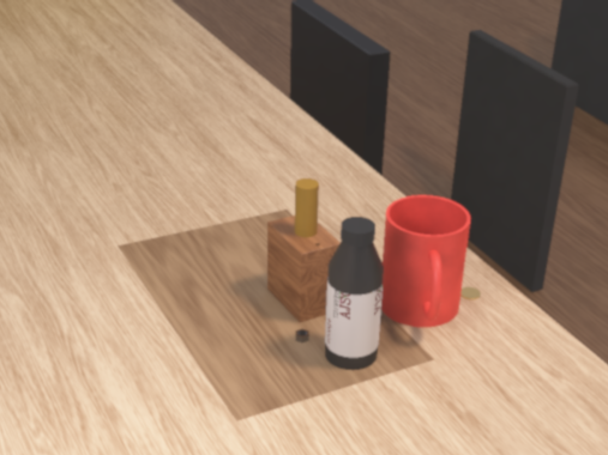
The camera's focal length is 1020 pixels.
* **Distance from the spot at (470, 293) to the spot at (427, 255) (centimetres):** 12
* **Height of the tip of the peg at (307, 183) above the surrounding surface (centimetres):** 5
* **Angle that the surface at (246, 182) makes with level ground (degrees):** 0
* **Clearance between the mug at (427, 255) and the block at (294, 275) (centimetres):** 4
